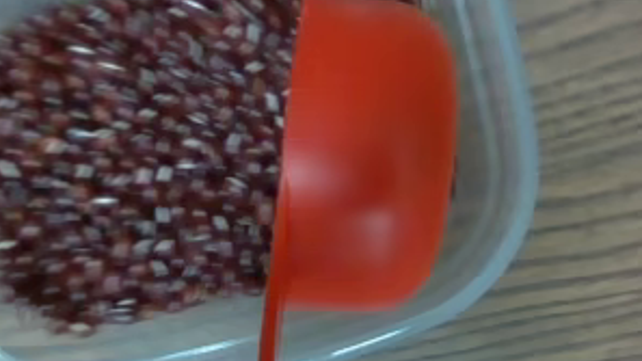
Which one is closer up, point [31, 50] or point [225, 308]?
Going with point [31, 50].

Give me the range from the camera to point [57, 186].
The camera is 7.4 inches from point [57, 186].

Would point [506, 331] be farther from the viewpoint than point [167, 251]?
yes

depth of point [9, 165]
Roughly 7.4 inches.

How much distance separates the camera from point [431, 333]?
9.5 inches from the camera.

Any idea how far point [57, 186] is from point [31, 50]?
Somewhere around 1.4 inches.

